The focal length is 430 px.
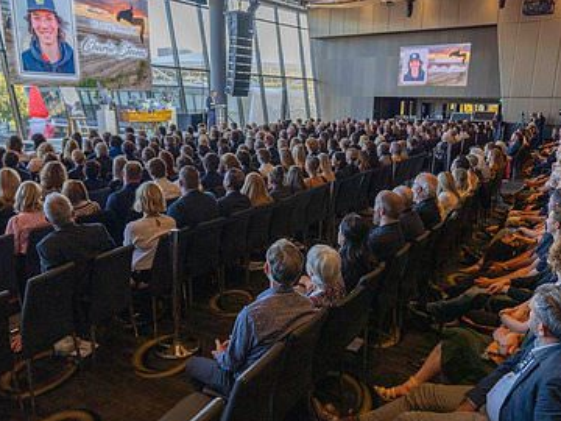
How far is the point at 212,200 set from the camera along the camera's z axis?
4210mm

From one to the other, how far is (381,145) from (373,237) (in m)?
5.36

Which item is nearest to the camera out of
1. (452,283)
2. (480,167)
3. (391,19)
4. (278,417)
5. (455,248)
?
(278,417)

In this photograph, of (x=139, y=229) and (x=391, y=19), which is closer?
(x=139, y=229)

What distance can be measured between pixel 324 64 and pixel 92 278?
65.2 ft

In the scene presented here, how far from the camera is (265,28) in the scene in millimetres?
17518

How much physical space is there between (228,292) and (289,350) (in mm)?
2505

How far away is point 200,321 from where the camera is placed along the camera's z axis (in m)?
3.76

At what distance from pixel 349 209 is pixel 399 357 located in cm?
341

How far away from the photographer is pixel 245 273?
15.6 ft

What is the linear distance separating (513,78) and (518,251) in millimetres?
14225

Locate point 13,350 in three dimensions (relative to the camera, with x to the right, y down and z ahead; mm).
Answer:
(-1555, 813, 2641)

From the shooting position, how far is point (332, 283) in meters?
2.42

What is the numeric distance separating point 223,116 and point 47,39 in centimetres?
501

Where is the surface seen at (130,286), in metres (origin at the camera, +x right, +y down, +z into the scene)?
(-1.09, 0.55, 3.23)

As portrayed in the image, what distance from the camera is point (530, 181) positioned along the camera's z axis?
7313mm

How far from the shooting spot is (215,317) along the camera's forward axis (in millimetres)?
3832

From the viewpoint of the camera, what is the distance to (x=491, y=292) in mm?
3277

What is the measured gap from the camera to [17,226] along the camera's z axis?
3.43m

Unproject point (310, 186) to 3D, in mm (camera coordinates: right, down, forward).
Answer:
(414, -322, 5627)

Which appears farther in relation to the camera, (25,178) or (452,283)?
(25,178)

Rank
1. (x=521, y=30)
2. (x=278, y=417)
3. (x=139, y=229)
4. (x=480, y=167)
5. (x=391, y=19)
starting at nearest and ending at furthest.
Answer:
1. (x=278, y=417)
2. (x=139, y=229)
3. (x=480, y=167)
4. (x=521, y=30)
5. (x=391, y=19)
